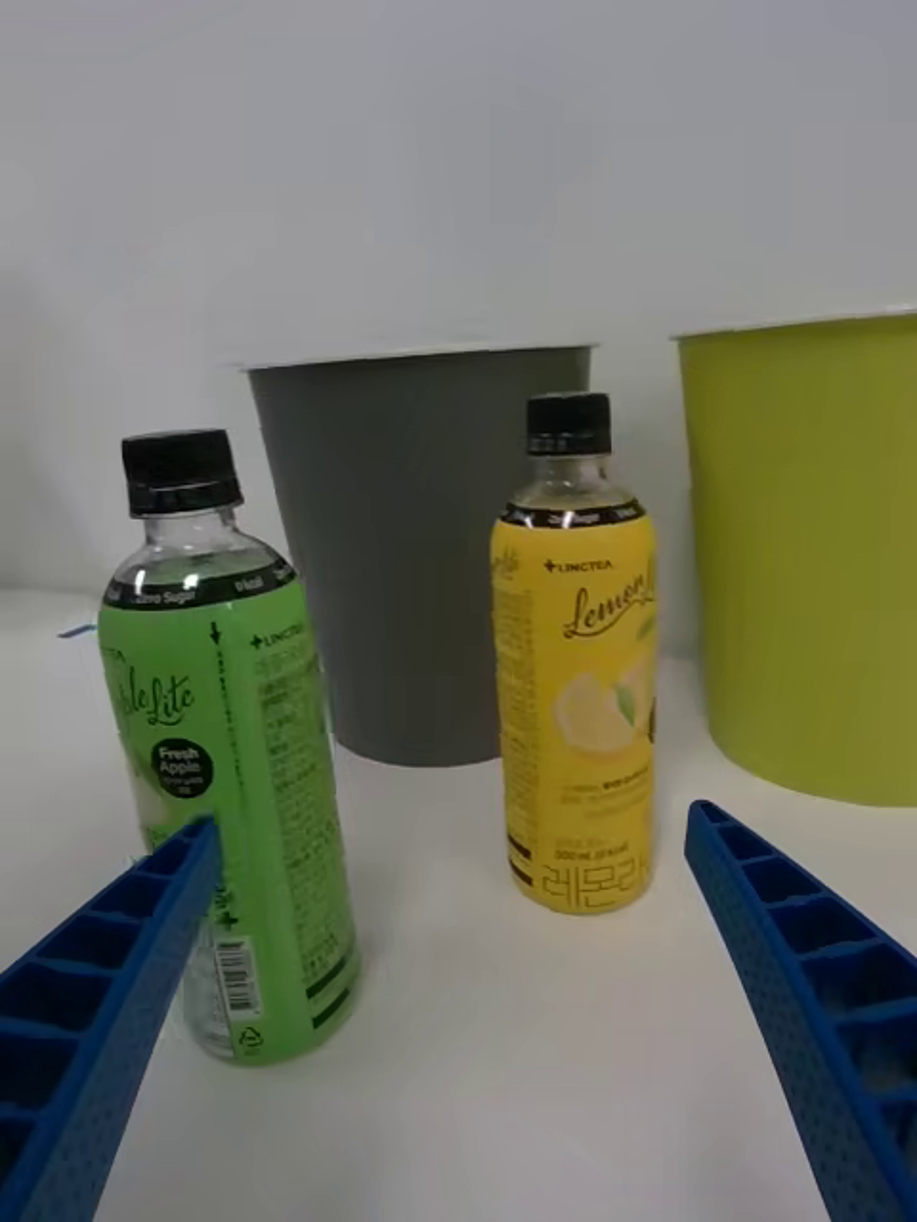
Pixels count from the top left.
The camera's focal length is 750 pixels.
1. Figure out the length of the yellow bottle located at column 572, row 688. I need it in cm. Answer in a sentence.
A ruler laid along the yellow bottle located at column 572, row 688 would read about 20.4 centimeters.
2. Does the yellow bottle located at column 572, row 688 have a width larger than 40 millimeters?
yes
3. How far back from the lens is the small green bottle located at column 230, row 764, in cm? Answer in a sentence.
The camera is separated from the small green bottle located at column 230, row 764 by 21.3 centimeters.
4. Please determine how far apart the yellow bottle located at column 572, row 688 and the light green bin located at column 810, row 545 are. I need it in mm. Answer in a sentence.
A string stretched from the yellow bottle located at column 572, row 688 to the light green bin located at column 810, row 545 would measure 144 millimeters.
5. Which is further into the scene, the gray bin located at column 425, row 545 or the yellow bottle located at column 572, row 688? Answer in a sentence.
Ranking the gray bin located at column 425, row 545 and the yellow bottle located at column 572, row 688 by depth, the farther comes out as the gray bin.
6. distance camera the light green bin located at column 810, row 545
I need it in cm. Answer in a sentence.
The distance from the camera to the light green bin located at column 810, row 545 is 33.5 centimeters.
